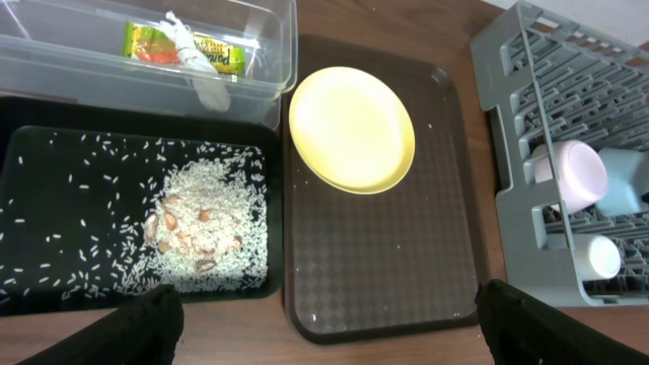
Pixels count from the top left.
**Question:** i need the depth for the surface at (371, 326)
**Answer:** 0.391 m.

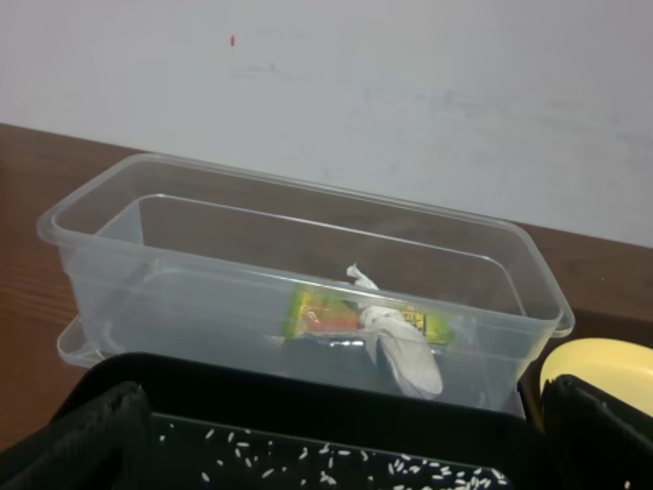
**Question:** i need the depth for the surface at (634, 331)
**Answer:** 0.401 m.

